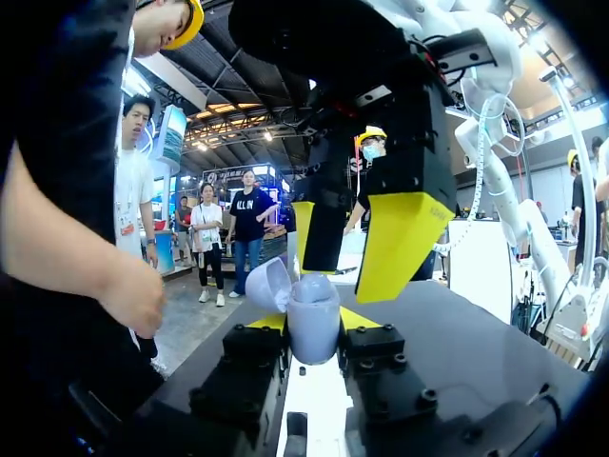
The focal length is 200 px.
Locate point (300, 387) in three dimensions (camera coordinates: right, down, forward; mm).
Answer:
(-18, 210, 211)

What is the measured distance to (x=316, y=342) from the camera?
7.4cm

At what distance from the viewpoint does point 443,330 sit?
1.066 feet

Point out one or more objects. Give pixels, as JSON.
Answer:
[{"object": "case", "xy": [314, 307]}]

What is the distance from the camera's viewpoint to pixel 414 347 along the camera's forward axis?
0.950 feet

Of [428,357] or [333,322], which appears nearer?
[333,322]

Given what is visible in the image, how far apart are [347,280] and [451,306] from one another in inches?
17.07

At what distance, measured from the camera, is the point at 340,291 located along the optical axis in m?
0.630

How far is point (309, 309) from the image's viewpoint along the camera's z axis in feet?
0.243

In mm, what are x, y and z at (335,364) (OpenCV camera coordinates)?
(35, 207, 266)

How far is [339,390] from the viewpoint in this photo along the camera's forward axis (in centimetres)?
20.5

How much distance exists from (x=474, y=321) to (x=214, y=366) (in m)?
0.547

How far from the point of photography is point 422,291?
1.895ft

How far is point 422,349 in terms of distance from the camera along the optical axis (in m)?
0.279

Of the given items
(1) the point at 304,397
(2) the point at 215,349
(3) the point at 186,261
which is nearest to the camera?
(1) the point at 304,397

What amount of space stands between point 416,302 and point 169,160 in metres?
3.841

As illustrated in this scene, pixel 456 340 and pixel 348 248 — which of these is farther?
pixel 348 248

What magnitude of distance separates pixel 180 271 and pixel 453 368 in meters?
3.603
